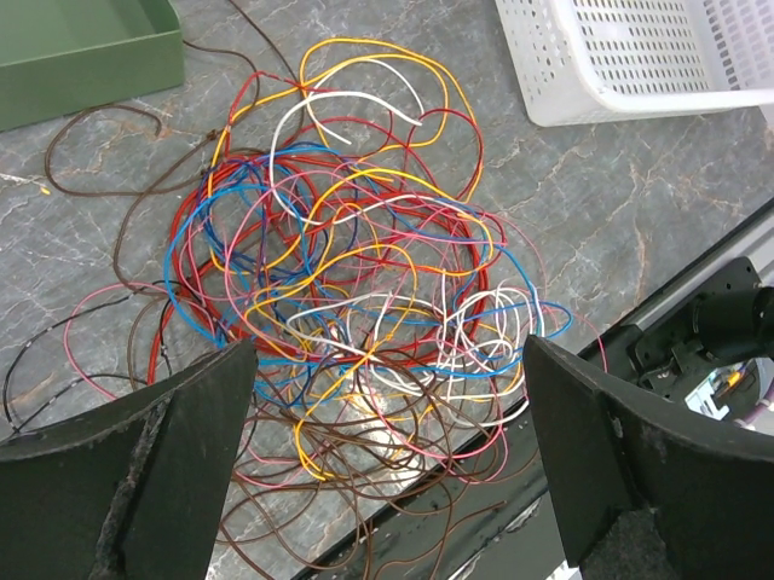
If this photo were cropped to just its right half, would most of the white basket at pixel (x=582, y=59) survive the crop?
=> Yes.
If a curtain were drawn across the photo starting from the right edge, would the green tray at pixel (x=74, y=54) be hidden before the centre is?
=> No.
Counting pixel columns from the left edge, does the green tray at pixel (x=74, y=54) come before the middle column?
=> Yes.
